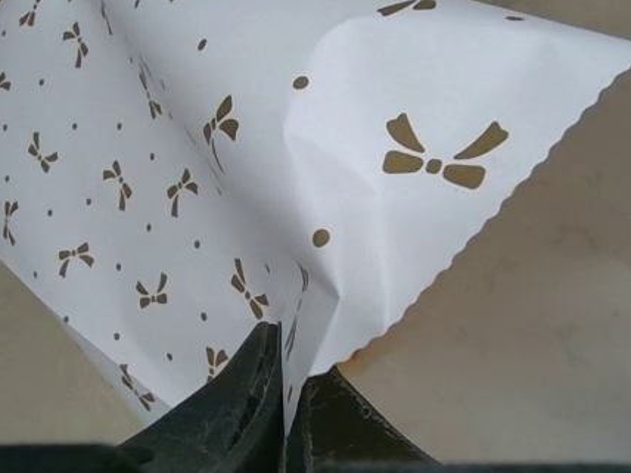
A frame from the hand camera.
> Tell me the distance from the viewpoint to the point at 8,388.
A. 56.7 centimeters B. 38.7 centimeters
B
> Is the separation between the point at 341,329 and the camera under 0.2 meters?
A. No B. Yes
B
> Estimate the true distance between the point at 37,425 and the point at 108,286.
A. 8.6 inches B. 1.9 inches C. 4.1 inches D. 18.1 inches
A
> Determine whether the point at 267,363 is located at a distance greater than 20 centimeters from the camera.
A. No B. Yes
A
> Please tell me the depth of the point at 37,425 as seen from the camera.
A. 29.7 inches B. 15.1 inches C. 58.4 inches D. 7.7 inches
B
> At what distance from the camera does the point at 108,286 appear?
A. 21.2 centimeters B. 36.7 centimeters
A
